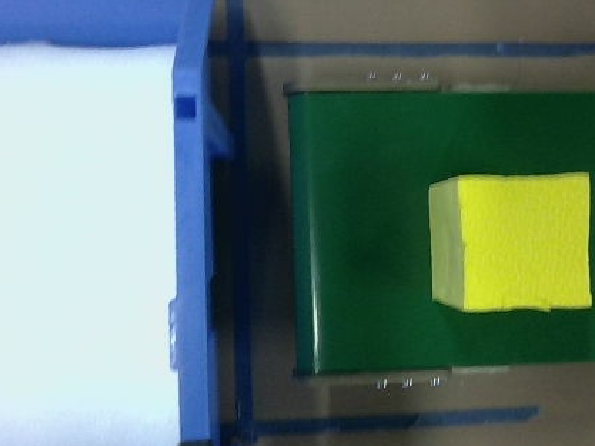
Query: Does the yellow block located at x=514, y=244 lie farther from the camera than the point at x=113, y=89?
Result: no
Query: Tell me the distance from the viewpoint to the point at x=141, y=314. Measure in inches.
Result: It's roughly 14.9 in from the lens.
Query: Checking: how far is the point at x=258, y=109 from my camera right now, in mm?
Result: Roughly 410 mm from the viewpoint.
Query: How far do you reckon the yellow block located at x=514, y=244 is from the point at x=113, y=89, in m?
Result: Close to 0.234 m.
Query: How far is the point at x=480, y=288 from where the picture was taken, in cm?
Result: Approximately 29.2 cm.
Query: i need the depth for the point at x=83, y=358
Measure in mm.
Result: The depth is 379 mm.
